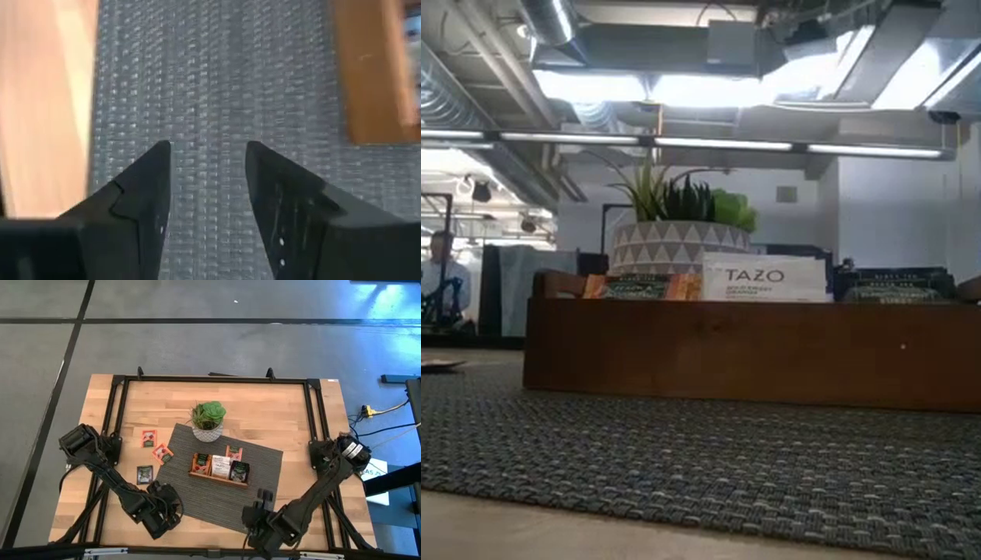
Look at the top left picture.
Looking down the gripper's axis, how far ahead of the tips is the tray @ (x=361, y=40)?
0.091 metres
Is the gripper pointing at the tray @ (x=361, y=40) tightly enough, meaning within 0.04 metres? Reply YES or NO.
NO
